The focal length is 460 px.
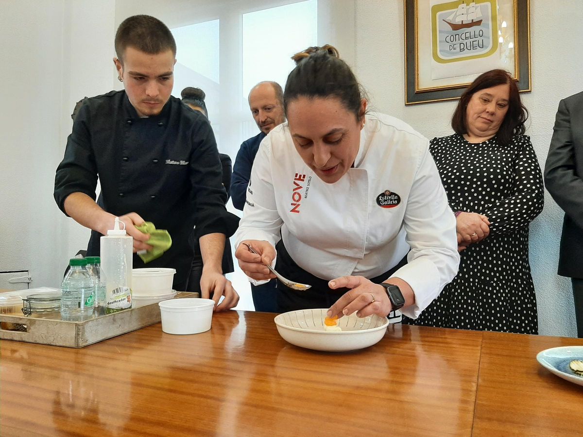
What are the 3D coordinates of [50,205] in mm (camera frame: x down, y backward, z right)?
(-105, -3730, -1964)

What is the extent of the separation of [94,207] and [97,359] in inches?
27.7

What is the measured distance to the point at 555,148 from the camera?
77.2 inches

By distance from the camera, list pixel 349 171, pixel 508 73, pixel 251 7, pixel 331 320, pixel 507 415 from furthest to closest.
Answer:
1. pixel 251 7
2. pixel 508 73
3. pixel 349 171
4. pixel 331 320
5. pixel 507 415

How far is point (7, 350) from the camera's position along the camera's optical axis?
100 centimetres

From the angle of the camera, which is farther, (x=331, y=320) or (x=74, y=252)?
(x=74, y=252)

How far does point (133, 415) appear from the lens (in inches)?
25.7

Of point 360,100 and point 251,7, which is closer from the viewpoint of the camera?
point 360,100

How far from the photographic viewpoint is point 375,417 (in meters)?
0.64

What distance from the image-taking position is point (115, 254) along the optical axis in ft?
3.71

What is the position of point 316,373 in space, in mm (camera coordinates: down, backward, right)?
(281, -830, 45)

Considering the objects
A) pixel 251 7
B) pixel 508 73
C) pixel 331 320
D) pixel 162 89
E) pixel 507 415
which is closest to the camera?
pixel 507 415

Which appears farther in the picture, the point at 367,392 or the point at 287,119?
the point at 287,119

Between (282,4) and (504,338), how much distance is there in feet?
9.33

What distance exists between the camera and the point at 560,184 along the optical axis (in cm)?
188

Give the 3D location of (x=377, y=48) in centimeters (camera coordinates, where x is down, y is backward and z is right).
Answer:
(-102, -273, 51)

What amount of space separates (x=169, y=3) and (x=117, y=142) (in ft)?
7.97

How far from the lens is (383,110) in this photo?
271 cm

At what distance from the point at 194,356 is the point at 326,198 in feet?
2.01

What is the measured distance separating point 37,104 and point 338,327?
3516mm

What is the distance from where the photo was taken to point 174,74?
3701 millimetres

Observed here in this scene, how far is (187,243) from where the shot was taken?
1.84 m

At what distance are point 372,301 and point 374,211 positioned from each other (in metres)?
0.38
